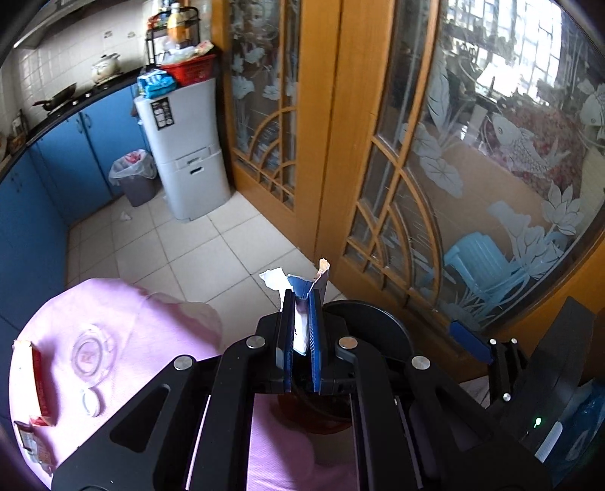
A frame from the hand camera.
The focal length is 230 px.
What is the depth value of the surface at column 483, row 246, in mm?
around 372 millimetres
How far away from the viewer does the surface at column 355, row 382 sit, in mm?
around 62 millimetres
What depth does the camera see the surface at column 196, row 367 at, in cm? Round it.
around 6 centimetres
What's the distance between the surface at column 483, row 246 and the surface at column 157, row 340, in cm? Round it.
around 57 centimetres
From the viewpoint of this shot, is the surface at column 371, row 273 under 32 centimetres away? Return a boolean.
false
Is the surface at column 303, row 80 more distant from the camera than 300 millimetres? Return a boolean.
true
